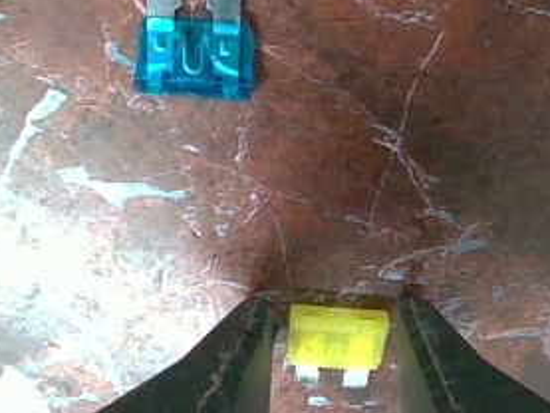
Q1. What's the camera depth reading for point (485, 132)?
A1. 5.2 in.

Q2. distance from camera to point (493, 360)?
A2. 6.0 in.

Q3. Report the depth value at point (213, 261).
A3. 5.7 in.

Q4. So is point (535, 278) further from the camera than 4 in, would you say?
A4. Yes.

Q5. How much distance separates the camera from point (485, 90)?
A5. 5.0 in.

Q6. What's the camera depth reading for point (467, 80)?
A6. 5.0 in.

